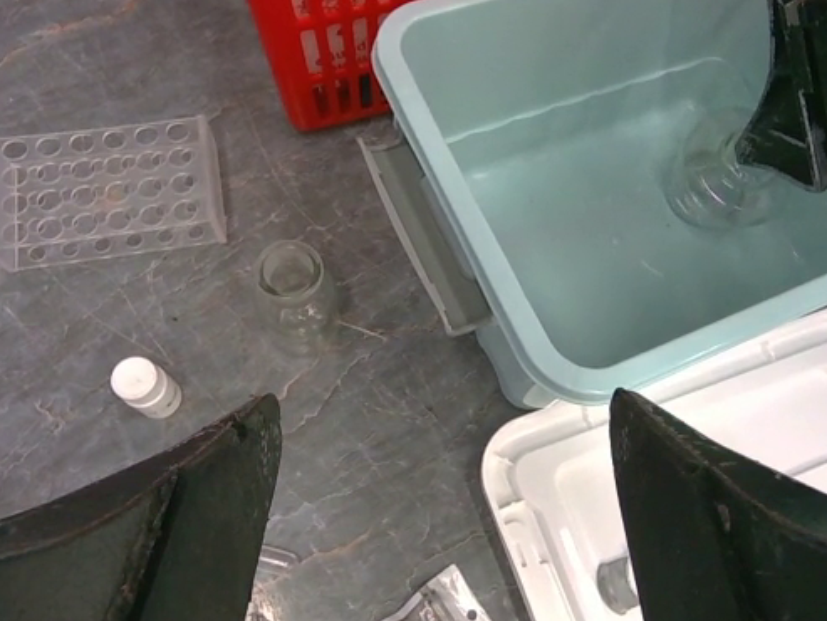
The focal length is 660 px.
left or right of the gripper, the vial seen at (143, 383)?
Left.
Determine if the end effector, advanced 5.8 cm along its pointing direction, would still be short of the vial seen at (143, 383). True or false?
True.
